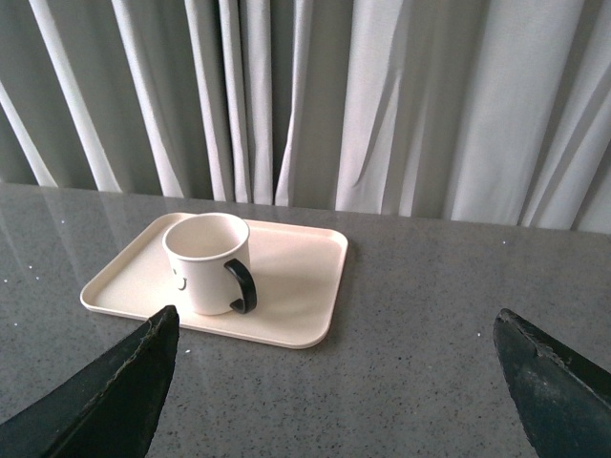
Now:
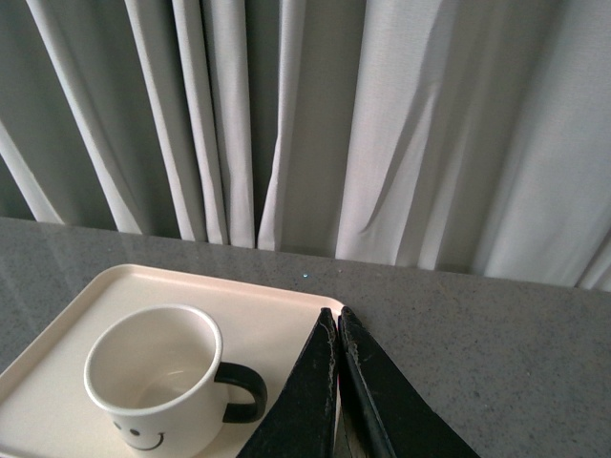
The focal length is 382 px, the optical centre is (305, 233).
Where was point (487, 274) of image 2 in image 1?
[452, 219]
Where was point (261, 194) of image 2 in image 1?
[278, 161]
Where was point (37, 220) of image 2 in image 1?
[100, 190]
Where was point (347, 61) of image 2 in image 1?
[340, 57]
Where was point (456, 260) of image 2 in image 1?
[430, 212]
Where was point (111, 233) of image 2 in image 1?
[159, 197]
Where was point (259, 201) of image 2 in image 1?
[276, 167]
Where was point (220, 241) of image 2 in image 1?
[245, 200]
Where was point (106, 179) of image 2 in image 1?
[160, 152]
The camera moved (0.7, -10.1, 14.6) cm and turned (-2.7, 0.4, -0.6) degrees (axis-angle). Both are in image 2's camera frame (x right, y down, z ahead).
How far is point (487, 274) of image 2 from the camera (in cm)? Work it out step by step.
Match in image 1: (452, 219)
Lens distortion: small
Without the rotation = (452, 219) rotated by (2.7, -0.4, 0.6) degrees = (450, 203)
Shift in y = 203 − 274 = -71 px
Pixels from centre = 203 − 233 = -30 px
Depth = (focal length × move down − pixels from centre × move ahead) / shift = (382 × (-10.1) − (-30) × 14.6) / (-71) = (-3858.2 − (-438)) / (-71) = -3420.2 / (-71) = 48.2 cm
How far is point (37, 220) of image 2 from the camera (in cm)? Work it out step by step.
Match in image 1: (100, 190)
Lens distortion: small
Without the rotation = (100, 190) rotated by (2.7, -0.4, 0.6) degrees = (96, 169)
Shift in x = 96 − 37 = 59 px
Pixels from centre = 96 − 305 = -209 px
Depth = (focal length × move right − pixels from centre × move ahead) / shift = (382 × 0.7 − (-209) × 14.6) / 59 = (267.4 − (-3051.4)) / 59 = 3318.8 / 59 = 56.3 cm
